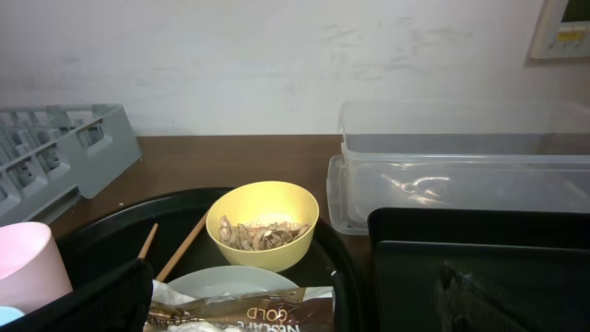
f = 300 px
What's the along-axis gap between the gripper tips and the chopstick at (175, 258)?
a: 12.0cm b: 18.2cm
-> b
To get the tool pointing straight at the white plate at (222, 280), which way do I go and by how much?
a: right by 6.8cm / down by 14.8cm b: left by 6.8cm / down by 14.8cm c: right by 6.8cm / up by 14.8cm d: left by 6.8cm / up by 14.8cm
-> b
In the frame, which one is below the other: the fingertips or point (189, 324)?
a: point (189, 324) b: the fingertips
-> a
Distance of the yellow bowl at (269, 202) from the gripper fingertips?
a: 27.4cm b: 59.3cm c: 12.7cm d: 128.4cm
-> a
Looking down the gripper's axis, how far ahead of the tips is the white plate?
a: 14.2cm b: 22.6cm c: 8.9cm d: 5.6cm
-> a
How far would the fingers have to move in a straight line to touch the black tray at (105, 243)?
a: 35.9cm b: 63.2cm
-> a
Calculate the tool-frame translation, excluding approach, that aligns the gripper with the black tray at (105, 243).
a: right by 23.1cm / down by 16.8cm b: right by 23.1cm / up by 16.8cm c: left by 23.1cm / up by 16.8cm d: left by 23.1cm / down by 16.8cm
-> d
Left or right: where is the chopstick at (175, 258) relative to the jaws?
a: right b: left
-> b
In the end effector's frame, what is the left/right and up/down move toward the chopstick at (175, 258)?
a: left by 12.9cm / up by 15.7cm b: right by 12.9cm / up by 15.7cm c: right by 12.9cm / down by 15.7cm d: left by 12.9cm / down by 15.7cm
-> d
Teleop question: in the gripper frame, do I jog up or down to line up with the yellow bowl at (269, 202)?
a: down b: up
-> a
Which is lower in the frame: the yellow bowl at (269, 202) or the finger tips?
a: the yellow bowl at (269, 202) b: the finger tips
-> b
